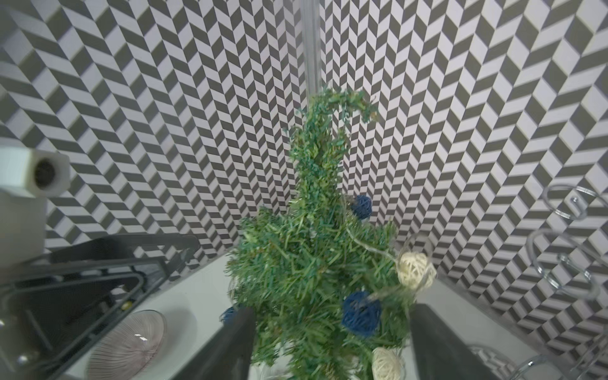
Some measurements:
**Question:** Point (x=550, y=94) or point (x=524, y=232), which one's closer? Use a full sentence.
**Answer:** Looking at point (x=524, y=232) and point (x=550, y=94), what sits nearer the lens is point (x=550, y=94).

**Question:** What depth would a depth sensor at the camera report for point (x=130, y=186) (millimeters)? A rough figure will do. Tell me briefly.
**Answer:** The depth of point (x=130, y=186) is 423 millimeters.

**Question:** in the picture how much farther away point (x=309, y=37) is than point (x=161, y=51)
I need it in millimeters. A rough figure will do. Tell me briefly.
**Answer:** Relative to point (x=161, y=51), point (x=309, y=37) is further back by 158 millimeters.

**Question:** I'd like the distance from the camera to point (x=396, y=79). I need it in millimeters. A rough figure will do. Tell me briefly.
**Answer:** The picture puts point (x=396, y=79) at a depth of 421 millimeters.

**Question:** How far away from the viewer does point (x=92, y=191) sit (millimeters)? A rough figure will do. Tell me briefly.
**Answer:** Point (x=92, y=191) appears at a camera distance of 386 millimeters.

